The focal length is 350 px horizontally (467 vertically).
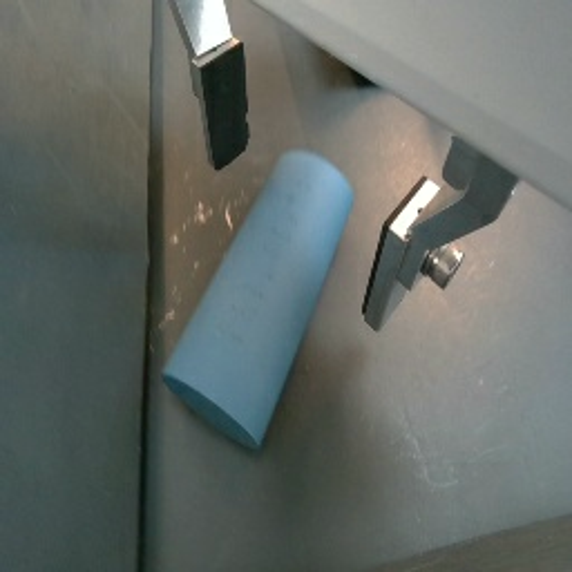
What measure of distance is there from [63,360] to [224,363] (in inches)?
2.17

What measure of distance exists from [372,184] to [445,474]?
0.392ft

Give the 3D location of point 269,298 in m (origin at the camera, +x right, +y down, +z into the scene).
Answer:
(-0.004, 0.004, 0.136)

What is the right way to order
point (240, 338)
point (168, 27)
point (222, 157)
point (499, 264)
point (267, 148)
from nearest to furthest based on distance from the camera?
point (240, 338) → point (222, 157) → point (499, 264) → point (267, 148) → point (168, 27)

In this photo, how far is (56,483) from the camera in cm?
10.5

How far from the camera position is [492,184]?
0.284ft

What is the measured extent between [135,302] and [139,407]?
0.113 ft

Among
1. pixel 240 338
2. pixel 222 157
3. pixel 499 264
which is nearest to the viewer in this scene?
pixel 240 338

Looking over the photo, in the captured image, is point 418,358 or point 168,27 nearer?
point 418,358

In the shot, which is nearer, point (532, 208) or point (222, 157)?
point (222, 157)

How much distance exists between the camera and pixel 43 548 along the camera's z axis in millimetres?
97

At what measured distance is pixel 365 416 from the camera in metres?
0.146

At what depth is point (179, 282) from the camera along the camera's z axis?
0.170 metres

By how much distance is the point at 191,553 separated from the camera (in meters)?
0.123

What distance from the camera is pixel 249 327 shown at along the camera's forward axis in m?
0.130

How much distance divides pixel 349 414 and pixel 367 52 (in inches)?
4.19

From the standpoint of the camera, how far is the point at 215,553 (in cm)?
12.4

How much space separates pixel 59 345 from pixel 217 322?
5.5cm

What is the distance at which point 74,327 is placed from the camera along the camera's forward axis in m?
0.126

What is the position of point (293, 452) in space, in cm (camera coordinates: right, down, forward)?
(0.6, 5.0, 13.9)

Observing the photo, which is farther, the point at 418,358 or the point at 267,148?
the point at 267,148

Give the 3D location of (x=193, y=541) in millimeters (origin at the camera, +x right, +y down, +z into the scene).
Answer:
(-31, 69, 125)

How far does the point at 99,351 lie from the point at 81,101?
0.324 ft
